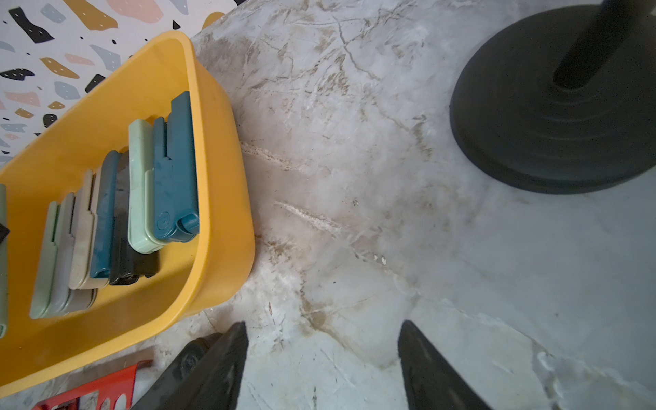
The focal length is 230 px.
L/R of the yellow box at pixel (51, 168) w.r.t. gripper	Left
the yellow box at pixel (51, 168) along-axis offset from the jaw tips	21.9 centimetres
